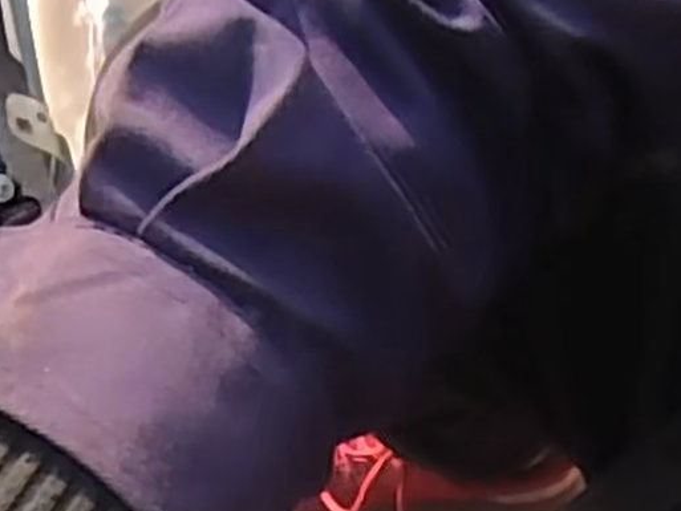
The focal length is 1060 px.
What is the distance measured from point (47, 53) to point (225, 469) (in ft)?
2.343

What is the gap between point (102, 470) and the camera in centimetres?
16.9

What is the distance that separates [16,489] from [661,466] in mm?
327

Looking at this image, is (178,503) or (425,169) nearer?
(178,503)

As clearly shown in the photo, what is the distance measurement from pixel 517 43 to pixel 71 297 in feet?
0.399

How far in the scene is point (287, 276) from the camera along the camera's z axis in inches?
8.32

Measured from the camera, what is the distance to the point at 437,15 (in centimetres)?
24.9

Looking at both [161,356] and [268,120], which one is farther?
[268,120]

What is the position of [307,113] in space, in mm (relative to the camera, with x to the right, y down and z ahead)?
(-7, -28, 216)

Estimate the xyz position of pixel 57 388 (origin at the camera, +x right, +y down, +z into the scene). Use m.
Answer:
(-0.046, 0.022, 0.175)

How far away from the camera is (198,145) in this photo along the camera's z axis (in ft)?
0.715

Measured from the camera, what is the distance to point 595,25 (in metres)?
0.243

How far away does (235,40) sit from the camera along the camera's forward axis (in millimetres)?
225

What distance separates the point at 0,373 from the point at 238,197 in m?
0.057

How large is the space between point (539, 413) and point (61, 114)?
1.669ft

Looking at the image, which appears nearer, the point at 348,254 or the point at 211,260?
the point at 211,260

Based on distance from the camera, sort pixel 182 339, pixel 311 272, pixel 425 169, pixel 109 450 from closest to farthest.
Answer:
pixel 109 450
pixel 182 339
pixel 311 272
pixel 425 169

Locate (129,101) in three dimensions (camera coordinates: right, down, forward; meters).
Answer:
(-0.042, -0.030, 0.215)

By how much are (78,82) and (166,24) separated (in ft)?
2.058

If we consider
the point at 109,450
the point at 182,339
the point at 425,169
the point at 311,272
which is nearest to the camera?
the point at 109,450

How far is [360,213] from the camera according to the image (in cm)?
22.4

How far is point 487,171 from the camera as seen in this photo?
0.824 ft

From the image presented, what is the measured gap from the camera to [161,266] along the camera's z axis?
20.2 centimetres
